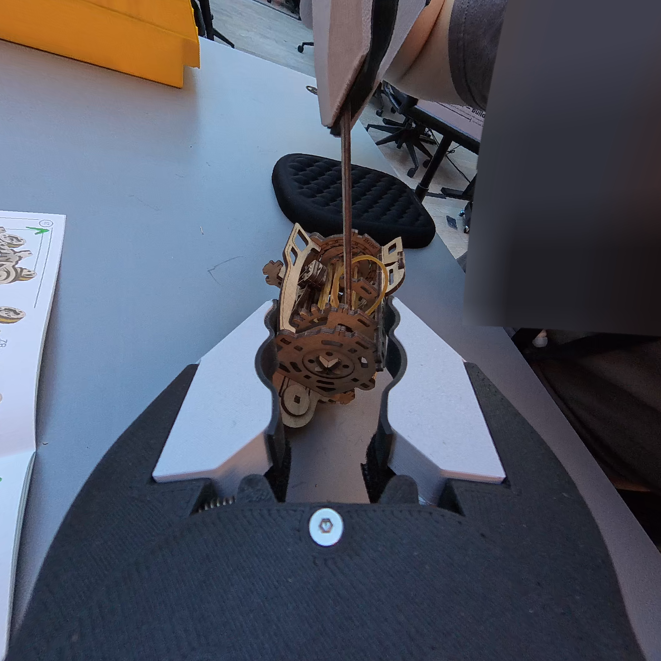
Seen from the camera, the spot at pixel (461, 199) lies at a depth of 248.1 cm.
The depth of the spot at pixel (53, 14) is 26.8 cm.
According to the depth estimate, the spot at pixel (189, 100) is 33.5 cm from the camera.
